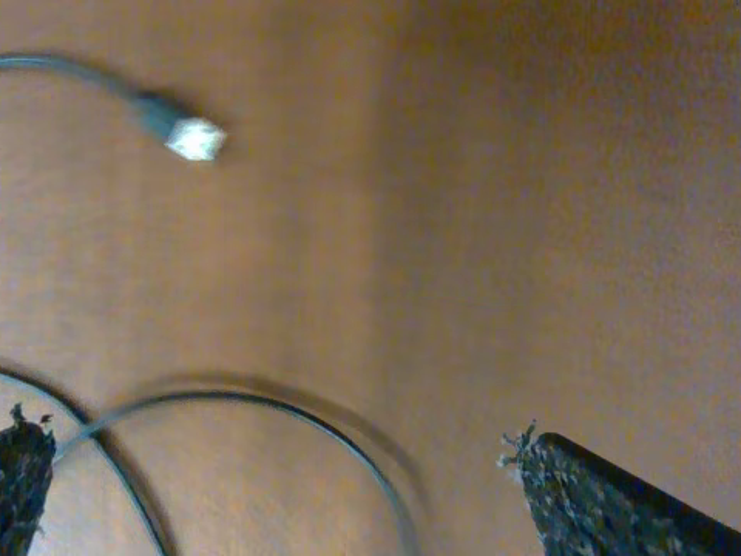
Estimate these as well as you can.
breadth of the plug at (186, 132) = 1.6 cm
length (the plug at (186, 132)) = 3.5 cm
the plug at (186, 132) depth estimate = 20.2 cm
